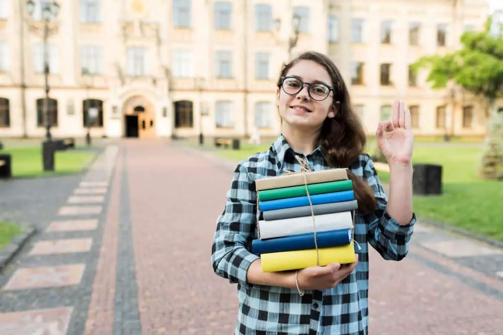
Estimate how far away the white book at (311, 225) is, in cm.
162.2
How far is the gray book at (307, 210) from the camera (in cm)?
163.1
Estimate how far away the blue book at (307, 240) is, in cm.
160.4
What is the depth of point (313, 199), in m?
1.65
